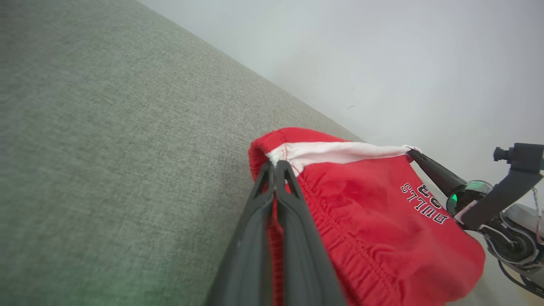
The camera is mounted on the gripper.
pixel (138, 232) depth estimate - 8 centimetres.
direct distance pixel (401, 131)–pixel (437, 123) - 10 centimetres.
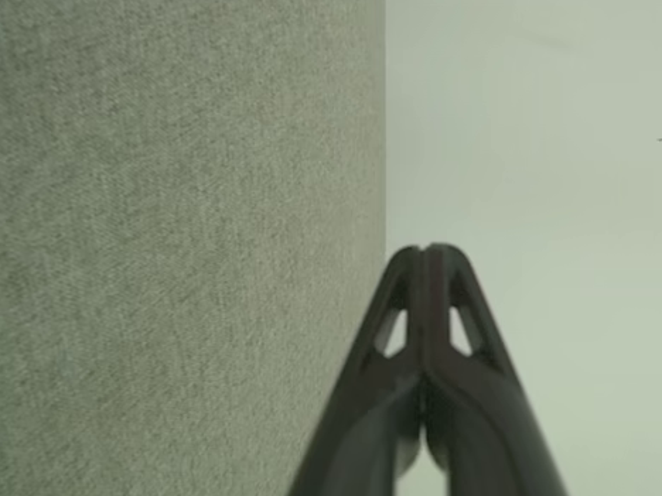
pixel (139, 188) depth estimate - 18 centimetres.
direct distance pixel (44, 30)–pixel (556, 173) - 54 centimetres.
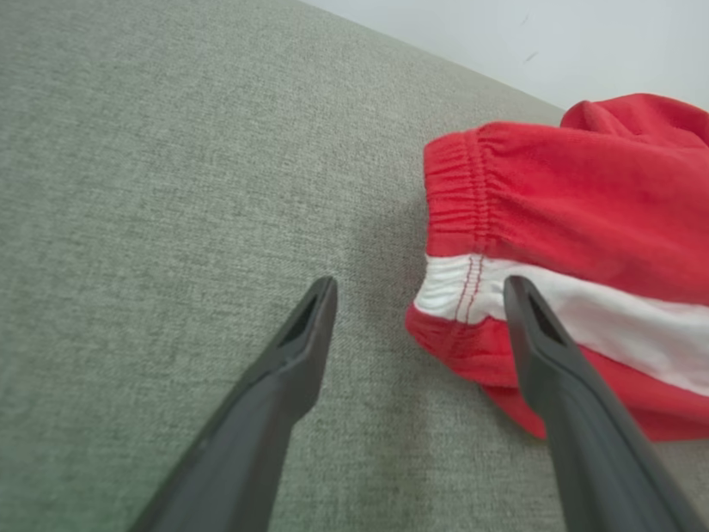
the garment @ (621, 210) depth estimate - 12 centimetres.
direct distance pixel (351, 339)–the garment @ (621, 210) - 9 centimetres.
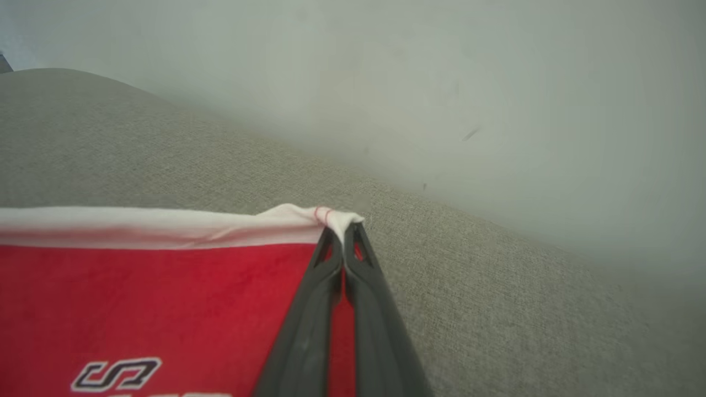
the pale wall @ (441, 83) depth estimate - 27 centimetres.
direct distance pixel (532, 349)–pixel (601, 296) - 5 centimetres.
